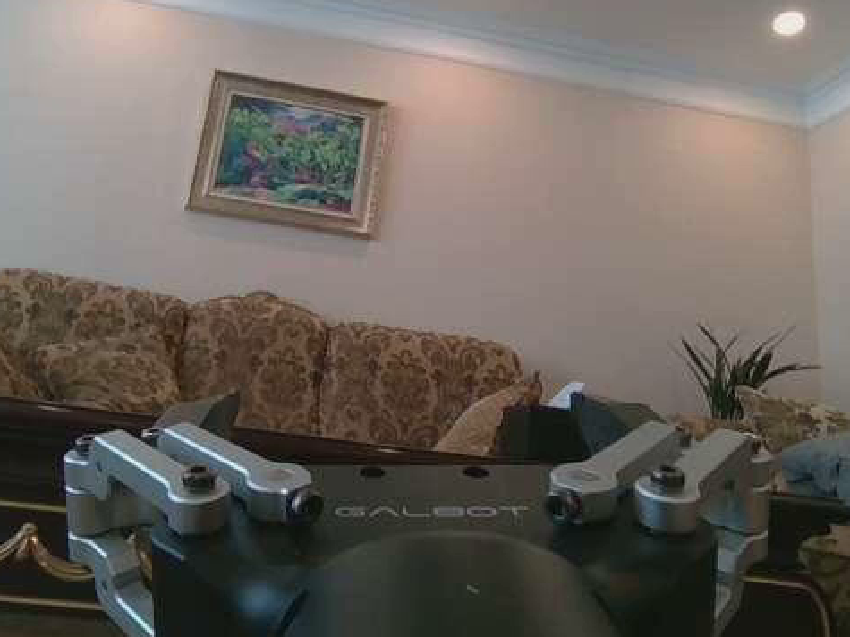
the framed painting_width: 0.81 m
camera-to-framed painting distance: 3.19 m
